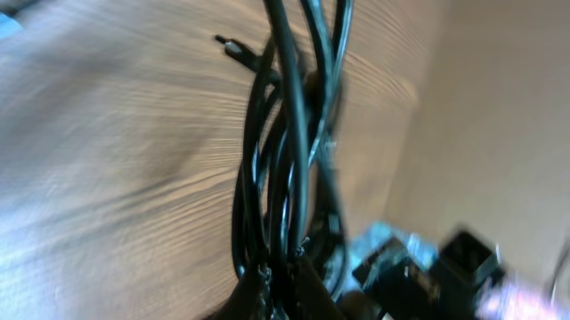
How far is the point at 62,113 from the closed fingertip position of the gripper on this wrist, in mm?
175

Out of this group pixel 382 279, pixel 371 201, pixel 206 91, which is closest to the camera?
pixel 206 91

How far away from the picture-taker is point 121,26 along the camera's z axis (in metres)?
0.19

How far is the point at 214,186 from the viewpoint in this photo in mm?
304

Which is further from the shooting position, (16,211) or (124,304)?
(124,304)

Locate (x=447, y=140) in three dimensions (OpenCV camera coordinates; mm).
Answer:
(462, -59, 822)

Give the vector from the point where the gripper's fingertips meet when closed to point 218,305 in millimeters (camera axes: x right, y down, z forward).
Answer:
(-87, 157, 284)

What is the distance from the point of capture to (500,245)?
0.78 metres

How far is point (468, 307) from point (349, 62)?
0.35 meters

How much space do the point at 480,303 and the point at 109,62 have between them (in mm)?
385

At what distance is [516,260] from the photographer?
2.493ft

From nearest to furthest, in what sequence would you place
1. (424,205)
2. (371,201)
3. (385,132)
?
(385,132)
(371,201)
(424,205)

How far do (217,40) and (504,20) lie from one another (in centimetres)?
80.7

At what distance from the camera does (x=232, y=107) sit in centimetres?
28.9

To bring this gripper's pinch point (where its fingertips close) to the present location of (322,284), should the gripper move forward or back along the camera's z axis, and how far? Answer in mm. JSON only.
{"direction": "back", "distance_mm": 27}

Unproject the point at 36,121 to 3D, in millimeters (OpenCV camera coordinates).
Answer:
(-149, -24, 172)

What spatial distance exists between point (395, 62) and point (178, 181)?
525 mm

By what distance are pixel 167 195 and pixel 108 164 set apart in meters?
0.06

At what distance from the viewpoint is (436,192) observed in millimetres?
858

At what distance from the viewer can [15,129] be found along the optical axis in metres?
0.17

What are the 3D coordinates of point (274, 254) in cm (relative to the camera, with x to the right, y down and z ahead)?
(-0.3, 3.0, 9.1)

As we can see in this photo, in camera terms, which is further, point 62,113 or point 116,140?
point 116,140

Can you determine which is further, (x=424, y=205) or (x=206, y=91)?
(x=424, y=205)

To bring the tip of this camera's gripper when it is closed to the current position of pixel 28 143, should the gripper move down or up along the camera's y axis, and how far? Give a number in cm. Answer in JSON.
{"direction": "up", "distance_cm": 4.4}

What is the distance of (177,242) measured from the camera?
0.29 metres

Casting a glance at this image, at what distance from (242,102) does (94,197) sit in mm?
157

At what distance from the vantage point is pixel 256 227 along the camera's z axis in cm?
9.7
